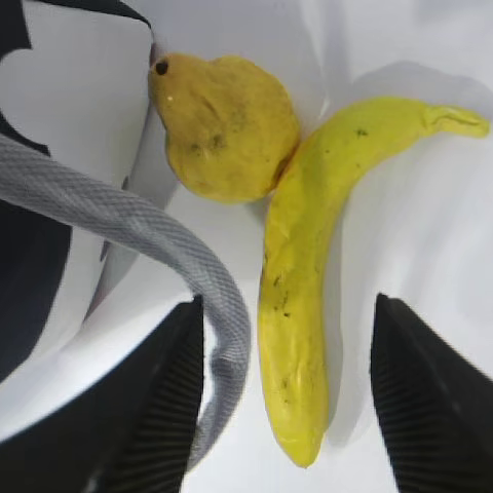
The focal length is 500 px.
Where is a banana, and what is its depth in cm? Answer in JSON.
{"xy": [303, 289], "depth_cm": 24.1}
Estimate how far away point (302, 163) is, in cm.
24.1
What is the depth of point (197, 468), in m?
0.315
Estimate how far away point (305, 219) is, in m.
0.239
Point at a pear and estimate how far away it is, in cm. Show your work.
Location: (228, 127)
Endpoints: (213, 60), (249, 200)
Apparent size = √((249 - 213)² + (200 - 60)²) = 145 px
Actual size ≈ 6.8 cm
Distance = focal length × actual size / apparent size = 500 × 6.8 / 145 = 23.4 cm
